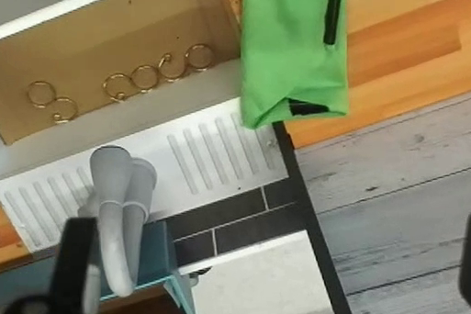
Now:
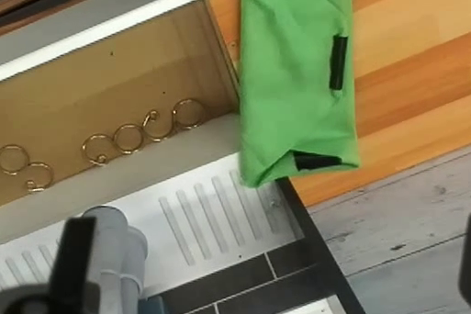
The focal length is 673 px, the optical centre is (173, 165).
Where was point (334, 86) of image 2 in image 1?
[328, 41]
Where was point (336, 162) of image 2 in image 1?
[325, 110]
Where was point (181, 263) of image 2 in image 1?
[186, 193]
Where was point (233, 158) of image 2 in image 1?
[234, 102]
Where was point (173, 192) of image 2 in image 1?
[181, 130]
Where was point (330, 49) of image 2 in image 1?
[325, 7]
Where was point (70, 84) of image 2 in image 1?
[93, 28]
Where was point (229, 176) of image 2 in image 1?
[231, 118]
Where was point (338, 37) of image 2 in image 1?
out of view
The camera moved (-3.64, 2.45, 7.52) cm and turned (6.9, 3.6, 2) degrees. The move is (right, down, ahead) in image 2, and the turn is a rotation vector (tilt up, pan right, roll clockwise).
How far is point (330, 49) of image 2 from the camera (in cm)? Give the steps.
In image 1: (325, 7)
Lens distortion: small
With the camera's turn undone = (325, 7) rotated by (-6.9, -3.6, -2) degrees = (274, 88)
Shift in x = 274 − 330 = -56 px
Pixels from centre = 274 − 173 = 101 px
Depth = (focal length × move right − pixels from centre × move ahead) ÷ shift = (673 × (-3.64) − 101 × 7.52) ÷ (-56) = (-2449.72 − 759.52) ÷ (-56) = -3209.24 ÷ (-56) = 57.3 cm
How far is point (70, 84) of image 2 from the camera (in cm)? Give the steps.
In image 1: (93, 28)
Lens distortion: small
With the camera's turn undone = (93, 28) rotated by (-6.9, -3.6, -2) degrees = (48, 113)
Shift in y = 113 − 84 = 29 px
Pixels from centre = 113 − 165 = -52 px
Depth = (focal length × move down − pixels from centre × move ahead) ÷ shift = (673 × 2.45 − (-52) × 7.52) ÷ 29 = (1648.85 − (-391.04)) ÷ 29 = 2039.89 ÷ 29 = 70.3 cm
